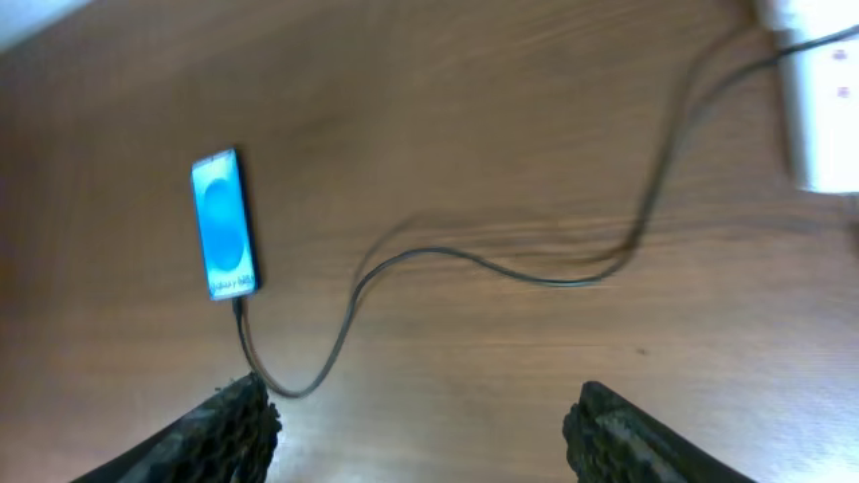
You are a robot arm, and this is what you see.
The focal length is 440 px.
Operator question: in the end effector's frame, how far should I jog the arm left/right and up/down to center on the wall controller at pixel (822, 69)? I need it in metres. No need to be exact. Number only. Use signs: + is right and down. [0.24, -0.06]
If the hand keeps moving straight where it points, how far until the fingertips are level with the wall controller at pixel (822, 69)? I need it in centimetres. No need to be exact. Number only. 22
